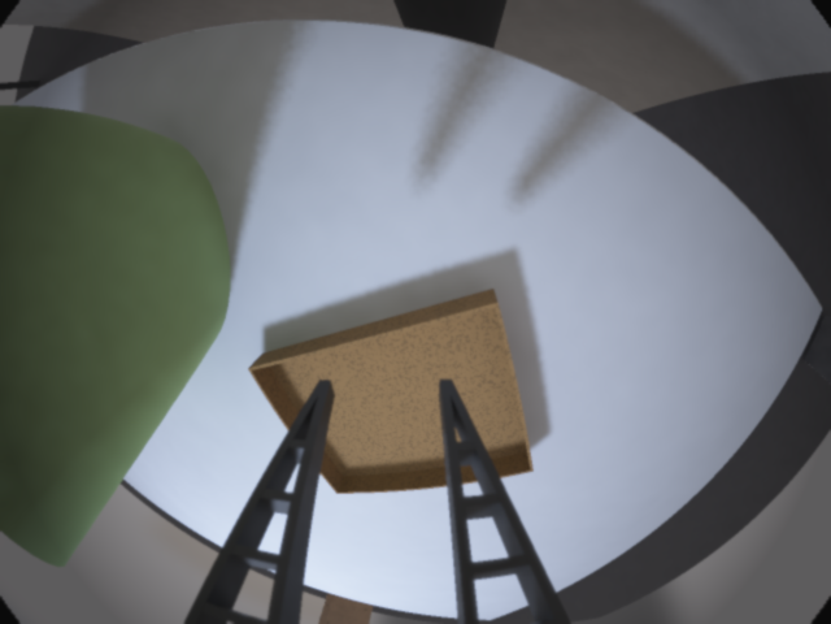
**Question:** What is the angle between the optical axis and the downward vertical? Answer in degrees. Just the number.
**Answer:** 25

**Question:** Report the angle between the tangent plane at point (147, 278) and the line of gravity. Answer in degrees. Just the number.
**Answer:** 10

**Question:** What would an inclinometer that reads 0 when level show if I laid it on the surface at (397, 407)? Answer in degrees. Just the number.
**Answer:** 0

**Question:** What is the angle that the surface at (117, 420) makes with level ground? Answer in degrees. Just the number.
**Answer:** 84

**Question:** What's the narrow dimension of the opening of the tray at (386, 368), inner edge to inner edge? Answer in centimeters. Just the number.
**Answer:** 12

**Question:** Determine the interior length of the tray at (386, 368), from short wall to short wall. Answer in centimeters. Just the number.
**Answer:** 14

